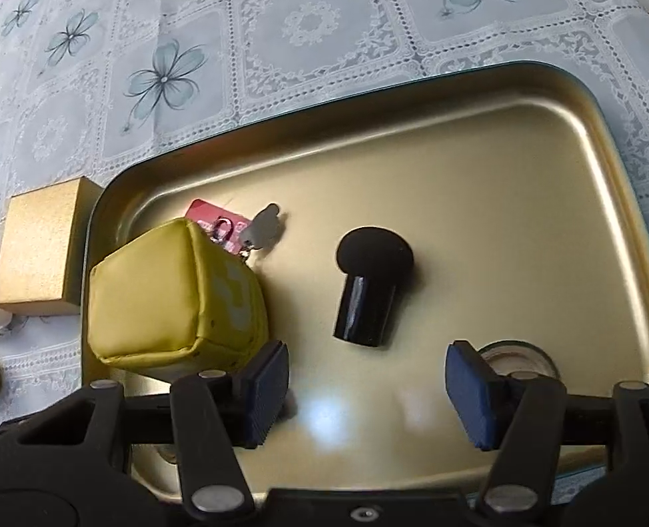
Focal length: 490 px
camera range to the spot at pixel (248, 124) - 0.281 m.
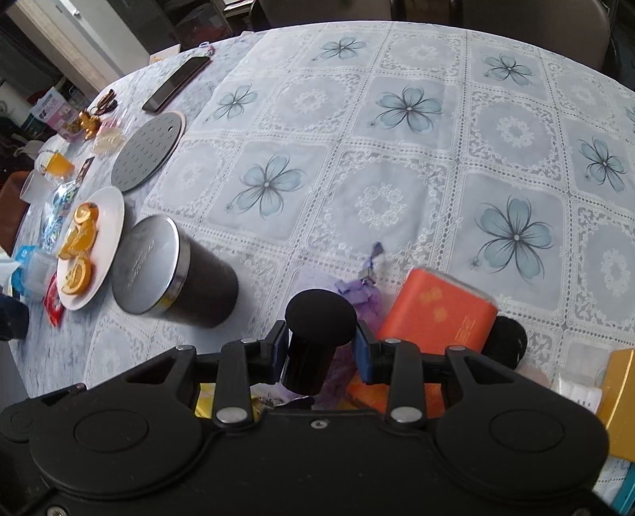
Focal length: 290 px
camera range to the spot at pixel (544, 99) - 0.258 m.
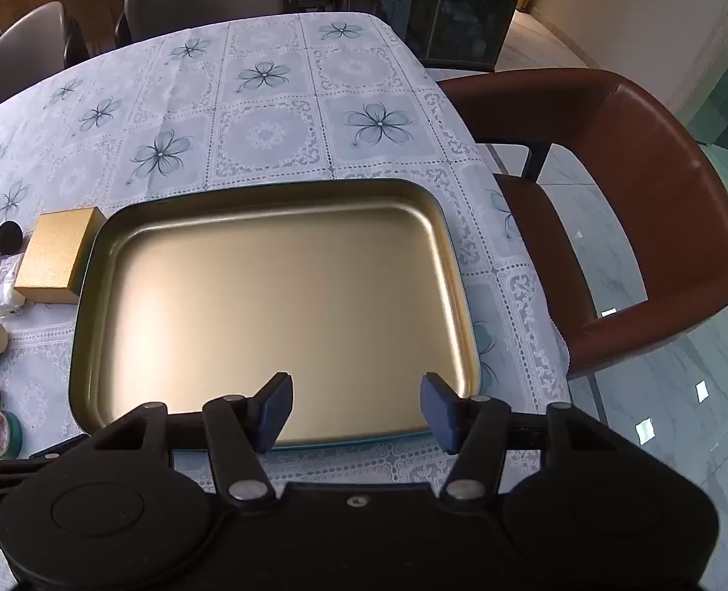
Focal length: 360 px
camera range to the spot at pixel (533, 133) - 0.673 m.
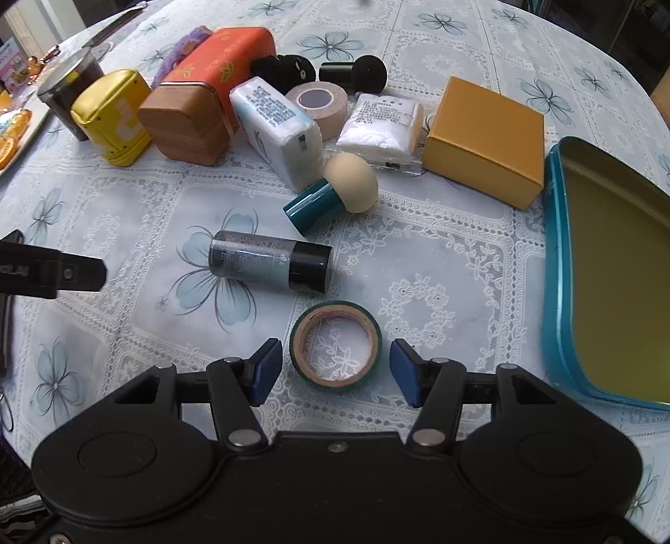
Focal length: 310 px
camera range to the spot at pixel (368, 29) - 0.299 m.
